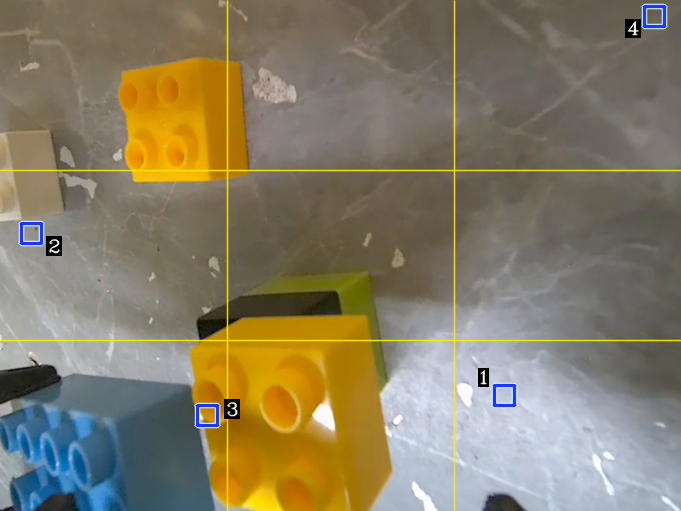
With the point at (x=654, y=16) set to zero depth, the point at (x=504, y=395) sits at 29 millimeters.
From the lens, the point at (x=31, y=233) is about 214 millimeters away.
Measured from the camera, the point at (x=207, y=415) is 98 millimeters away.
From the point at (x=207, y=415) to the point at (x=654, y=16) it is 115 millimeters.
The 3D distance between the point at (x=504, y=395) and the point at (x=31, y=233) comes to 200 millimeters.
